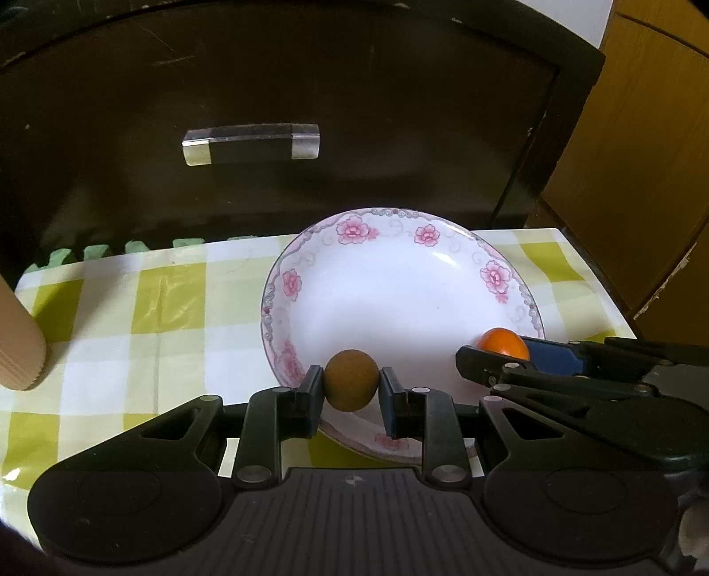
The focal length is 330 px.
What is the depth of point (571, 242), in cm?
70.1
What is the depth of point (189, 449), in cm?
6.4
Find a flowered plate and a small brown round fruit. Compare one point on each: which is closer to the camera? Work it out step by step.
Flowered plate: at (404, 286), depth ≈ 23.7 cm
Small brown round fruit: at (350, 379), depth ≈ 14.0 cm
Comparison: 14.0 < 23.7
Answer: small brown round fruit
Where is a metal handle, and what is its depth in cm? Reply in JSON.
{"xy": [247, 142], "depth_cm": 18.4}
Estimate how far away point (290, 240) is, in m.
0.254
